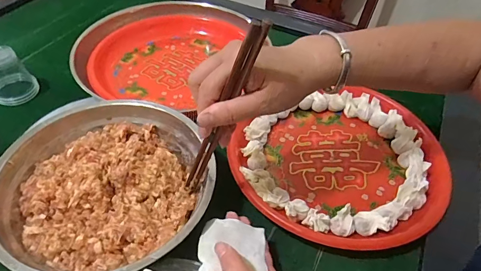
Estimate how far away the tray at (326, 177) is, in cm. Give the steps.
Edge pixels: (229, 167), (449, 167)
Real span ≈ 30.1 cm
Apparent span = 449 − 229 = 220 px
Focal length ≈ 350 px
Distance from the camera = focal length × real span / apparent span = 350 × 30.1 / 220 = 47.9 cm
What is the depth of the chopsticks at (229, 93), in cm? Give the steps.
Edge pixels: (263, 19), (188, 187)
Real span ≈ 17.3 cm
Apparent span = √((263 − 188)² + (187 − 19)²) = 184 px
Distance from the camera = focal length × real span / apparent span = 350 × 17.3 / 184 = 32.9 cm
